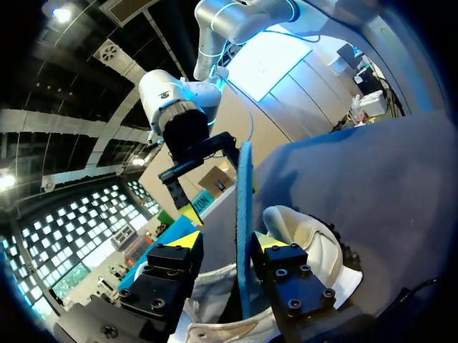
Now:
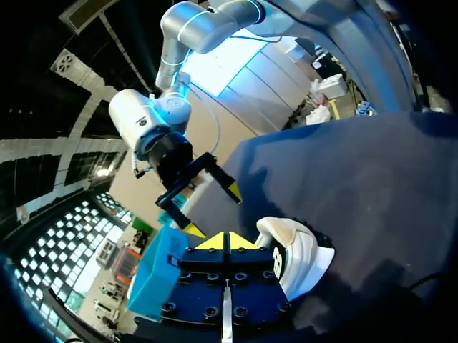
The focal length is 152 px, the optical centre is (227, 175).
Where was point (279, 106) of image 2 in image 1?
[319, 119]
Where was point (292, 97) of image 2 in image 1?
[333, 111]
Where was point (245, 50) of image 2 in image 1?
[287, 56]
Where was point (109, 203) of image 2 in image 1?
[140, 192]
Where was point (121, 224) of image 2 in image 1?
[147, 214]
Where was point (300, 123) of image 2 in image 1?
hidden
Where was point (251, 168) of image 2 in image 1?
[282, 172]
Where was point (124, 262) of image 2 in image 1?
[139, 248]
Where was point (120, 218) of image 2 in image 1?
[148, 208]
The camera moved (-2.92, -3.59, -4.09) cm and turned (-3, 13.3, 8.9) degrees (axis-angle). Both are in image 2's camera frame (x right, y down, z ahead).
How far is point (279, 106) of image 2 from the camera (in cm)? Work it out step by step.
In image 1: (319, 119)
Lens distortion: too large to triangulate
Depth ≈ 220.1 cm
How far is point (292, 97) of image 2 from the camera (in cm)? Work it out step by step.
In image 1: (333, 111)
Lens distortion: too large to triangulate
Depth ≈ 220.2 cm
